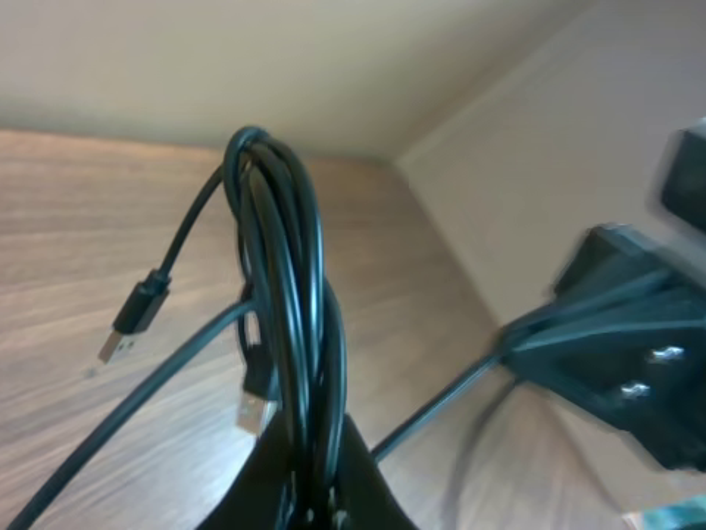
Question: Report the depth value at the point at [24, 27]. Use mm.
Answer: Relative to the camera, the point at [24, 27] sits at a depth of 305 mm.

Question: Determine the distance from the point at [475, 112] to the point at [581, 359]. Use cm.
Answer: The direct distance between the point at [475, 112] and the point at [581, 359] works out to 81.2 cm.

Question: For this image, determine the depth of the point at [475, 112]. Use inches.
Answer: The depth of the point at [475, 112] is 36.6 in.

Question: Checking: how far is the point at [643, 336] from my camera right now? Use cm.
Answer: The point at [643, 336] appears at a camera distance of 19.2 cm.

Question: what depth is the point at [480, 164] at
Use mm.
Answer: The point at [480, 164] appears at a camera distance of 941 mm.

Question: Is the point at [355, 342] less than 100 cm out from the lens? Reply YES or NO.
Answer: YES.

